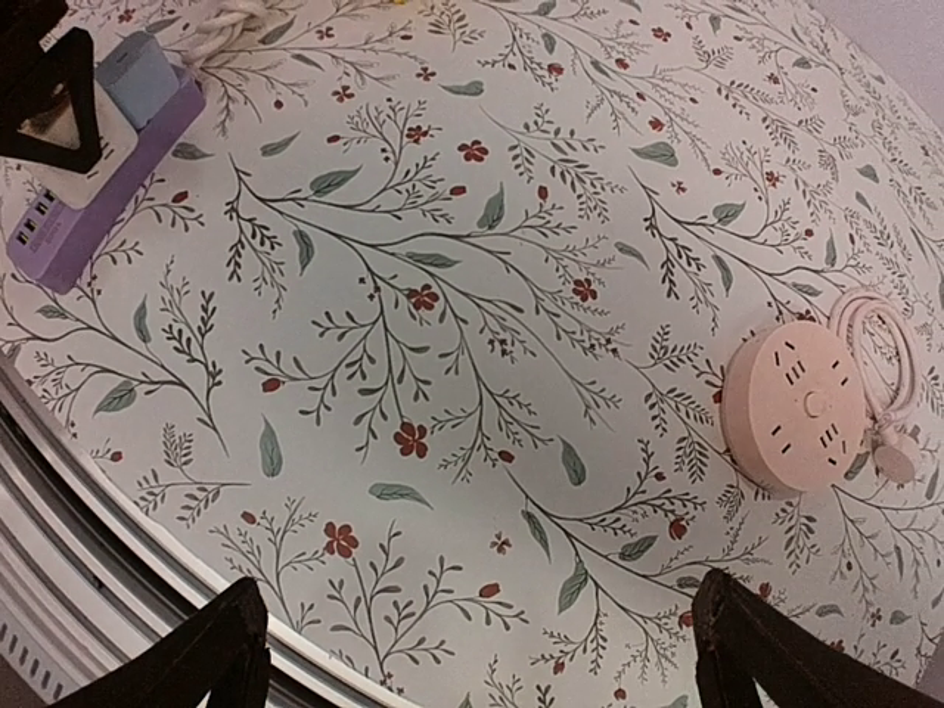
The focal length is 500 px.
If you covered the right half of this photo with your hand, would most of the round pink socket hub at <804, 406> still be visible? no
Gripper's leading side when heading for the strip at <121, 180>, camera view: left or right? left
Swiping the strip at <121, 180> toward the gripper: left or right, from the camera's view? right
If y grows downward from the top of the photo, does the strip at <121, 180> have a smaller y than the round pink socket hub at <804, 406>? yes
Cropping slivers off the image's lower edge, which object is lost sooner, the round pink socket hub at <804, 406> or the strip at <121, 180>? the round pink socket hub
